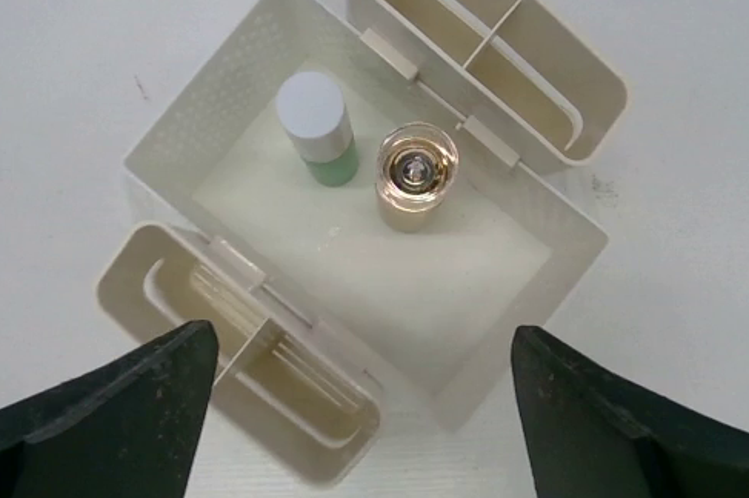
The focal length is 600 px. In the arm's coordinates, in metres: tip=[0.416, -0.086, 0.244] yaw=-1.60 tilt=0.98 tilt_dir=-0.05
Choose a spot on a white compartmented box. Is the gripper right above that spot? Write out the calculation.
White compartmented box: at (431, 288)
Going straight down, the gripper lands at: (364, 328)
Error right in the picture: about 0.040 m
Error up in the picture: about 0.025 m
Picture right, in the arm's axes = (cos(yaw), sin(yaw)) = (cos(-1.60), sin(-1.60)) = (-0.029, -1.000)
Picture up, in the arm's axes = (-sin(yaw), cos(yaw)) = (1.000, -0.029)
Move = error right * picture right + error up * picture up = 0.040 * (-0.029, -1.000) + 0.025 * (1.000, -0.029) = (0.024, -0.041) m
Target = tip + move = (0.416, -0.086) + (0.024, -0.041) = (0.440, -0.127) m
Length of the move = sqrt(0.024^2 + (-0.041)^2) = 0.048 m
Lined up (within 0.02 m)? 0.048 >= 0.02, so no
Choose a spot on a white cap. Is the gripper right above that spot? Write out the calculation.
White cap: at (311, 111)
Going straight down, the gripper lands at: (364, 328)
Error right in the picture: about -0.024 m
Error up in the picture: about 0.092 m
Picture right, in the arm's axes = (cos(yaw), sin(yaw)) = (cos(-1.60), sin(-1.60)) = (-0.029, -1.000)
Picture up, in the arm's axes = (-sin(yaw), cos(yaw)) = (1.000, -0.029)
Move = error right * picture right + error up * picture up = -0.024 * (-0.029, -1.000) + 0.092 * (1.000, -0.029) = (0.093, 0.021) m
Target = tip + move = (0.416, -0.086) + (0.093, 0.021) = (0.509, -0.065) m
Length of the move = sqrt(0.093^2 + 0.021^2) = 0.095 m
Lined up (within 0.02 m)? 0.095 >= 0.02, so no
